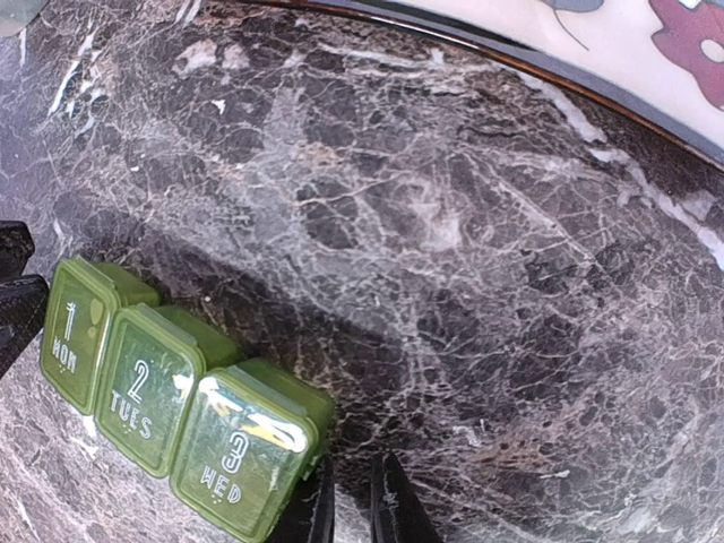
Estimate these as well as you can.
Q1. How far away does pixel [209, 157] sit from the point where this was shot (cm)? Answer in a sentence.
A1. From the lens, pixel [209, 157] is about 10.3 centimetres away.

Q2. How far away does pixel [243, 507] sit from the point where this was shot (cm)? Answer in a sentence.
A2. From the lens, pixel [243, 507] is about 7.5 centimetres away.

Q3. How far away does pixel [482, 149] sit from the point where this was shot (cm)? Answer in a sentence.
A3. From the lens, pixel [482, 149] is about 8.8 centimetres away.

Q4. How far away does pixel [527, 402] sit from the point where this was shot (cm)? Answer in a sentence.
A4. From the lens, pixel [527, 402] is about 8.7 centimetres away.

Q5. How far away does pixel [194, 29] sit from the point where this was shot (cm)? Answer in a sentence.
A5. From the lens, pixel [194, 29] is about 10.4 centimetres away.

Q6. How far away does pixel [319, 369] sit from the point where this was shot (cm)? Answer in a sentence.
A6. From the lens, pixel [319, 369] is about 9.8 centimetres away.

